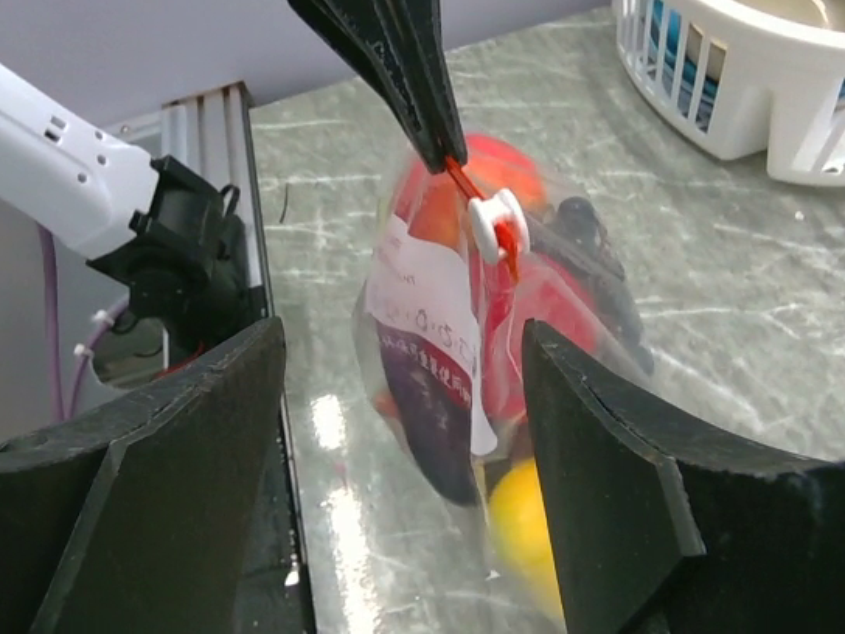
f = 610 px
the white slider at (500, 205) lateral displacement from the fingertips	2.3 centimetres right
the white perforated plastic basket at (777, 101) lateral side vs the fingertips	Right
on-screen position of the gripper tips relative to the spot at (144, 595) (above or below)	Above
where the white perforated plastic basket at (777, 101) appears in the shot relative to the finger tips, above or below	Above
